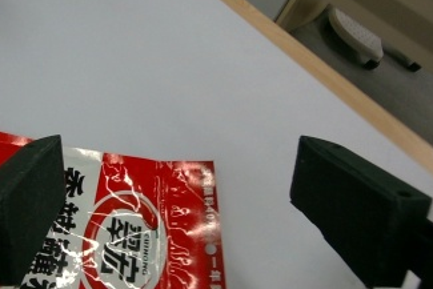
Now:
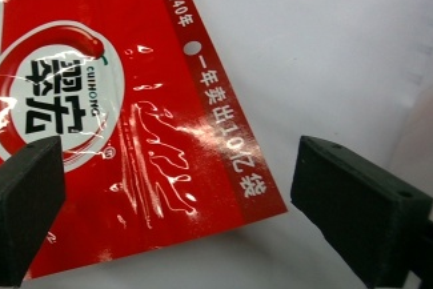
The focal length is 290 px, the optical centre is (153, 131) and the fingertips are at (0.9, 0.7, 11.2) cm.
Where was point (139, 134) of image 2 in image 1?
out of view
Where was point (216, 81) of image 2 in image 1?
[218, 280]
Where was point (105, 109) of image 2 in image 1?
[151, 272]
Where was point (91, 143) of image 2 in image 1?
out of view
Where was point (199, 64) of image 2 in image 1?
[211, 263]
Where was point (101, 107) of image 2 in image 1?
[149, 269]
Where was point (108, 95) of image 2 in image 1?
[155, 261]
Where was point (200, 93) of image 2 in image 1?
[207, 285]
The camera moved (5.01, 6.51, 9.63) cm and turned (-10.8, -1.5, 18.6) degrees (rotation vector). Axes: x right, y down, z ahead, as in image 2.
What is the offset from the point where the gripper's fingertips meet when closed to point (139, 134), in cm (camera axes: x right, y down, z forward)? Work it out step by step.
In image 1: out of view, so can't triangulate
Estimated depth ≈ 11.7 cm
Right of the camera = (x - centre x) · depth / focal length = (139 - 153) · 11.7 / 290 = -0.6 cm
Down from the camera = (y - centre y) · depth / focal length = (134 - 131) · 11.7 / 290 = 0.1 cm
Offset = (right, down, depth) - fingertips = (-0.6, 0.1, 11.7) - (0.9, 0.7, 11.2) = (-1.5, -0.6, 0.5) cm
Would the fingertips close on that exact spot? maybe
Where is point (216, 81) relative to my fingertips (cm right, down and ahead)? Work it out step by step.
In image 1: (218, 280)
Lens distortion: small
With the camera's turn undone = (218, 280) rotated by (10.8, 1.5, -18.6) degrees = (255, 191)
Shift in y = 191 - 81 = 110 px
Pixels from centre = 191 - 131 = 60 px
Depth = (focal length · move down - pixels from centre · move ahead) / shift = (290 · 6.51 - 60 · 9.63) / 110 = (1887.9 - 577.8) / 110 = 1310.1 / 110 = 11.9 cm
Right of the camera = (x - centre x) · depth / focal length = (216 - 153) · 11.9 / 290 = 2.6 cm
Down from the camera = (y - centre y) · depth / focal length = (81 - 131) · 11.9 / 290 = -2.1 cm
Offset = (right, down, depth) - fingertips = (2.6, -2.1, 11.9) - (0.9, 0.7, 11.2) = (1.7, -2.8, 0.7) cm
Would the fingertips close on that exact spot? no
